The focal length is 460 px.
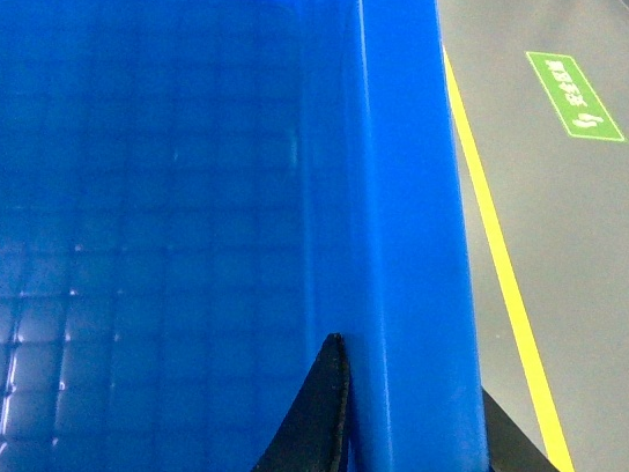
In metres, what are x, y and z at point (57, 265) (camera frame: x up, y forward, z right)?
(-0.014, 0.225, -0.121)

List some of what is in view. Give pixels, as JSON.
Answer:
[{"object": "green sign", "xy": [576, 97]}]

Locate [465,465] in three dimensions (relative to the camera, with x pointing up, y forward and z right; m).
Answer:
(-0.032, 0.062, 0.021)

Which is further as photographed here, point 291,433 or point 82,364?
point 82,364

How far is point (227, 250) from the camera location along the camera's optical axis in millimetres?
230

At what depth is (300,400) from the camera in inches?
2.90

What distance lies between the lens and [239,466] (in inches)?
7.89

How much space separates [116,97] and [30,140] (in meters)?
0.047

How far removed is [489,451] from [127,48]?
0.871 ft

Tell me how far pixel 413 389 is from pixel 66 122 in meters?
0.243

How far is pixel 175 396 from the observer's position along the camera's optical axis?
8.20 inches

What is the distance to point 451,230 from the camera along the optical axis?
7.1 cm

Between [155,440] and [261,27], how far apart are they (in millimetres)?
218

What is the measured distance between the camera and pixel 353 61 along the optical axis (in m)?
0.084

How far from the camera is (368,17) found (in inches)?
3.22

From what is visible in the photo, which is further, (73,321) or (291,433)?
(73,321)

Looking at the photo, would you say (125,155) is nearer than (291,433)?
No

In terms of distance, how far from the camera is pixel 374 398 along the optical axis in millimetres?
69
